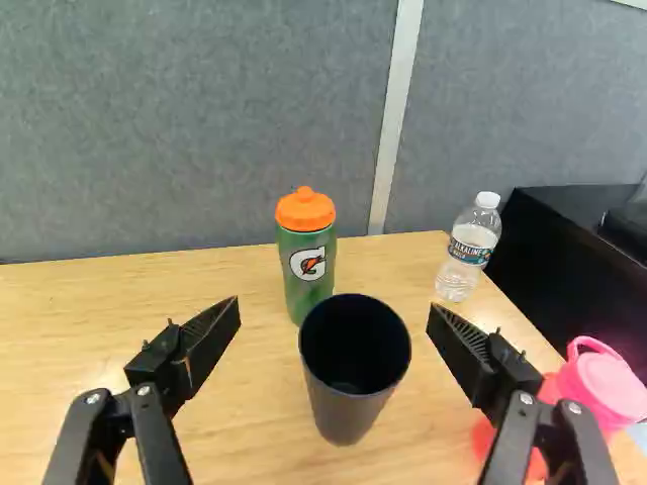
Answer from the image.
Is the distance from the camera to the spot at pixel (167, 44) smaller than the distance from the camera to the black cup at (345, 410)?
nope

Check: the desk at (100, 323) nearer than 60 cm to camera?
yep

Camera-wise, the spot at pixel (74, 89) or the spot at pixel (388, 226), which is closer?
spot at pixel (74, 89)

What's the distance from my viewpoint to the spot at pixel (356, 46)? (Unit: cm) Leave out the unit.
39.1

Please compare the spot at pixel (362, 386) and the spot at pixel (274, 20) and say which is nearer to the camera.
spot at pixel (362, 386)

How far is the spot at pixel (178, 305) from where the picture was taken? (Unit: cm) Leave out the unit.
41.7

